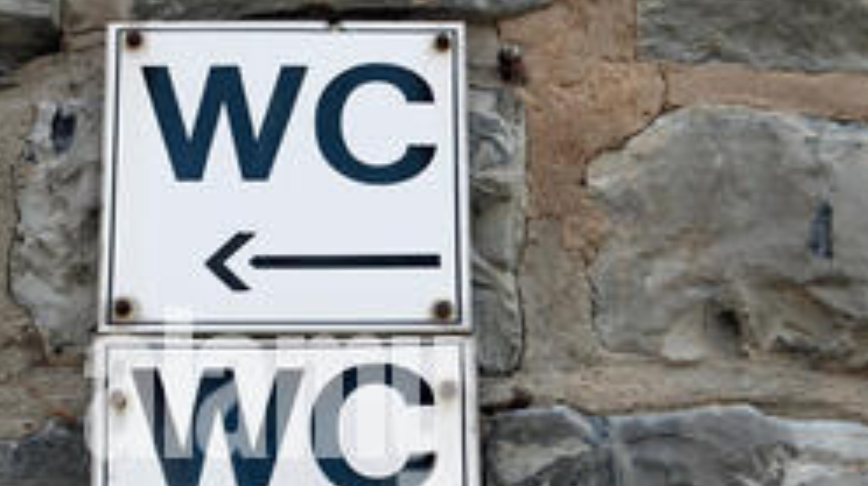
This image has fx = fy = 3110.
the upper white sign located at (285,180) / the spot at (316,459) distance (m): 0.24
depth of the upper white sign located at (285,180) (m): 2.55
depth at the spot at (316,375) (m): 2.51
estimated depth of the spot at (512,319) (m): 2.57
the spot at (316,459) camera distance (m): 2.49
the spot at (337,421) distance from viewpoint (m): 2.50
the spot at (316,375) → the spot at (512,319) length (m): 0.18
